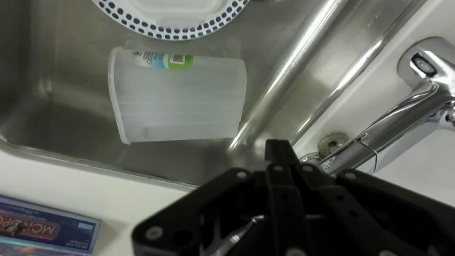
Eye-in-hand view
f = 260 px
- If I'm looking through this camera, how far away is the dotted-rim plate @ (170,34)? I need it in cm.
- 41 cm.
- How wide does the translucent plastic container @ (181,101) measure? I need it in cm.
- I'd say 21 cm.
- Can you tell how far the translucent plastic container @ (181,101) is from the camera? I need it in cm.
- Depth: 42 cm.
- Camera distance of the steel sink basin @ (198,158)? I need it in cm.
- It's about 54 cm away.
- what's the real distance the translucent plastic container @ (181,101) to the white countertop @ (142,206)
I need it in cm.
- Best guess: 23 cm.
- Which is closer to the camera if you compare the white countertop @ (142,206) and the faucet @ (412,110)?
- The faucet, I think.
